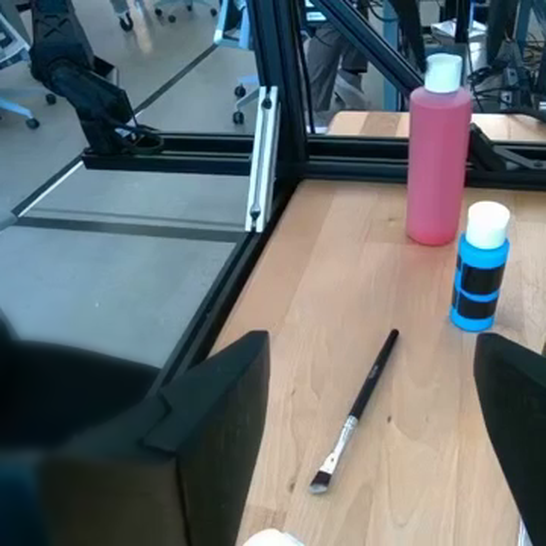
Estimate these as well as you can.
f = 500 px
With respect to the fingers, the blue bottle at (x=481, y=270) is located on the right.
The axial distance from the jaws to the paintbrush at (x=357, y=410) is 0.18m.
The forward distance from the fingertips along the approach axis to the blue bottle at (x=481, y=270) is 0.22m.
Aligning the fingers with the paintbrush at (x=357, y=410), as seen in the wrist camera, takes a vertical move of 0.14m down.
